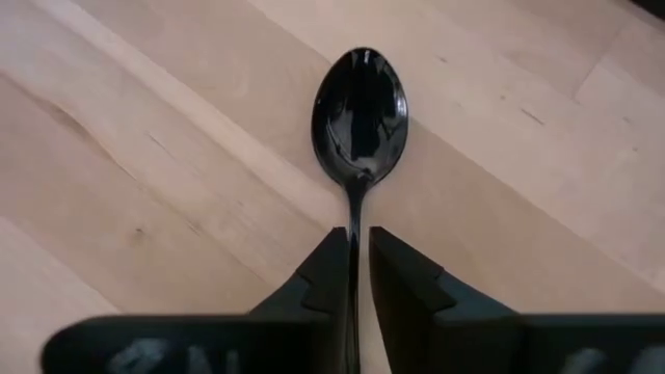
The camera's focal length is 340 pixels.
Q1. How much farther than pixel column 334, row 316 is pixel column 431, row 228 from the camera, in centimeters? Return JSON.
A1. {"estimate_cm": 9.3}

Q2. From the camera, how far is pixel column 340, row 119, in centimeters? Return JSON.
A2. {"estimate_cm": 13.2}

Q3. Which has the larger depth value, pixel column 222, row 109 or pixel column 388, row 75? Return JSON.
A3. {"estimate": "pixel column 222, row 109"}

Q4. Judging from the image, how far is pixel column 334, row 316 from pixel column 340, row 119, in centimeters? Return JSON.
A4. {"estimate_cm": 8.8}

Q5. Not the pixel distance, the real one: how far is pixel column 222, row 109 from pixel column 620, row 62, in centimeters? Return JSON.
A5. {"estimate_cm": 18.8}

